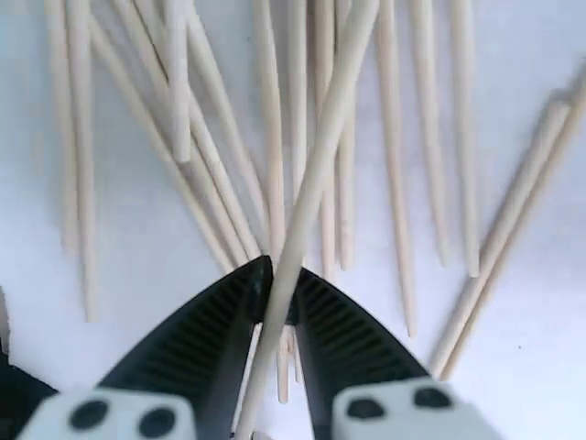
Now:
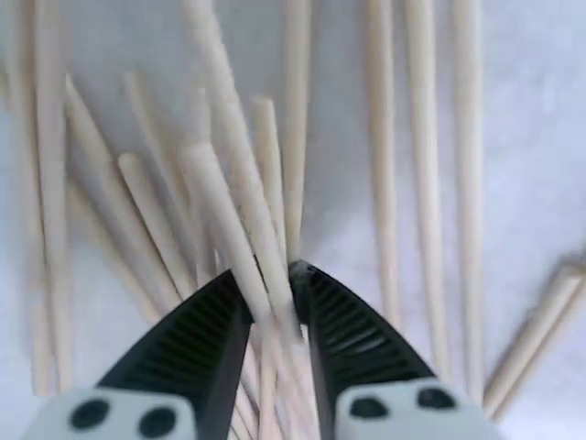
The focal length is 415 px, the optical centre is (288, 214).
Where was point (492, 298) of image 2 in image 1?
[486, 143]
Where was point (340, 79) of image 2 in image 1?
out of view
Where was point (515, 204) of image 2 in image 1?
[506, 33]
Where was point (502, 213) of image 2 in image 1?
[495, 43]
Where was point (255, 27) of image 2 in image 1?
out of view
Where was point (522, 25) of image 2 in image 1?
out of view
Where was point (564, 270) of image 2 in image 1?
[554, 108]
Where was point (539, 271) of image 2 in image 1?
[530, 110]
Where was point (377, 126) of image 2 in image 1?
out of view
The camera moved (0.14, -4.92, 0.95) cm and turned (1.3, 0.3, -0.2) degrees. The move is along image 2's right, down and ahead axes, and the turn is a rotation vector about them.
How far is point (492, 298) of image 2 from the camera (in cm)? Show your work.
In image 1: (486, 143)
Lens distortion: small
Without the rotation = (486, 143) rotated by (-1.3, -0.3, 0.2) degrees = (483, 154)
Disparity in y = 154 - 298 = -144 px
Pixels from centre = 154 - 214 = -60 px
Depth = (focal length × move down - pixels from centre × move ahead) / disparity = (415 × (-4.92) - (-60) × 0.95) / (-144) = (-2041.8 - (-57)) / (-144) = -1984.8 / (-144) = 13.8 cm
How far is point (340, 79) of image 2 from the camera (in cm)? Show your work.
In image 1: out of view, so can't triangulate
Estimated depth ≈ 10.3 cm
